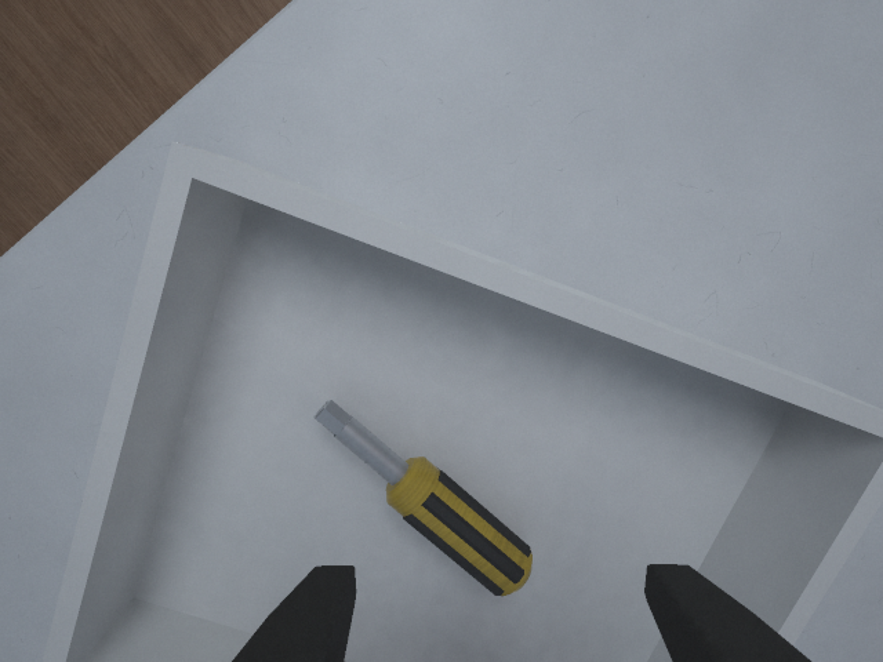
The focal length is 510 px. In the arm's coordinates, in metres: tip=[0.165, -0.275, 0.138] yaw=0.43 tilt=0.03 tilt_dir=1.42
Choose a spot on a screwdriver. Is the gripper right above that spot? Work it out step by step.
Screwdriver: at (439, 508)
Spot straight below the gripper: (469, 404)
Gap right in the image: about -0.012 m
Gap up in the image: about -0.030 m
Image right, in the arm's axes = (cos(yaw), sin(yaw)) = (cos(0.43), sin(0.43)) = (0.909, 0.417)
Image up, in the arm's axes = (-sin(yaw), cos(yaw)) = (-0.417, 0.909)
Move = gap right * image right + gap up * image up = -0.012 * (0.909, 0.417) + (-0.030) * (-0.417, 0.909) = (0.002, -0.032) m
Target = tip + move = (0.165, -0.275) + (0.002, -0.032) = (0.167, -0.307) m
Distance to move = sqrt(0.002^2 + (-0.032)^2) = 0.032 m
Lined up (within 0.02 m)? 0.032 >= 0.02, so no
